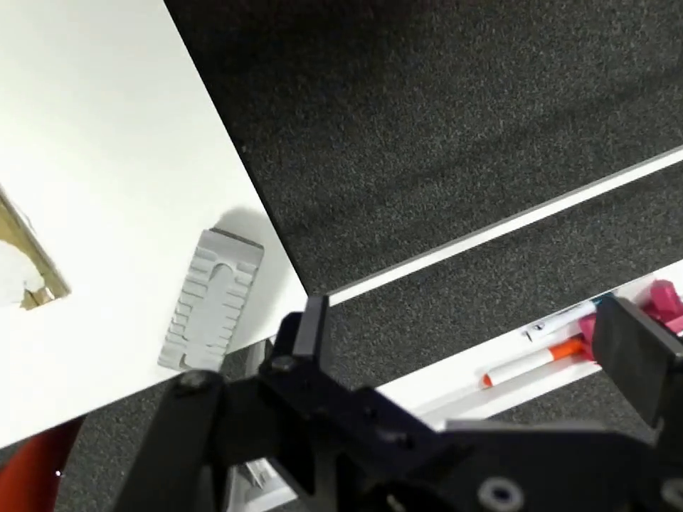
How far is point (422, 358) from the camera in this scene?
1369mm

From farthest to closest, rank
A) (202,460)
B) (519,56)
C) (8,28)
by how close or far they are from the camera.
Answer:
1. (519,56)
2. (8,28)
3. (202,460)

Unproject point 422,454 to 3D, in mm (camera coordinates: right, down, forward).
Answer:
(13, 32, 83)

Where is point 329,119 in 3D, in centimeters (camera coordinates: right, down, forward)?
(-2.5, -30.7, 117.5)

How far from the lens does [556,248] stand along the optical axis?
4.274 feet

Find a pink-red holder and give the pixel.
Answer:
[676,309]

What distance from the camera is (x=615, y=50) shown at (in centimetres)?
117.4

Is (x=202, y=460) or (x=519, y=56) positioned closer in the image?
(x=202, y=460)

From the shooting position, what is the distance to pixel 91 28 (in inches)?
15.74

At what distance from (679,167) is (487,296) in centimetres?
58.2

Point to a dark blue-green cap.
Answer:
(603, 299)

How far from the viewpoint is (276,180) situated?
1.21 meters

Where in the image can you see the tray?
(445, 380)

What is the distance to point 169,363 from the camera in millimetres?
444

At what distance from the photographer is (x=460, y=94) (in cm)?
118.1

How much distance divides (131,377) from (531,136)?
1.05 m

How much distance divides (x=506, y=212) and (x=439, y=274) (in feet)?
0.75

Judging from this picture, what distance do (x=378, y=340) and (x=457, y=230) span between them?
0.35 metres

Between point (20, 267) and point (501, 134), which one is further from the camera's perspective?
point (501, 134)

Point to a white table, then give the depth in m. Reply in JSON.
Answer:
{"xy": [97, 178], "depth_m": 0.437}

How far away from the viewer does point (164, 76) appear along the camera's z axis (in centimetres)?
41.6
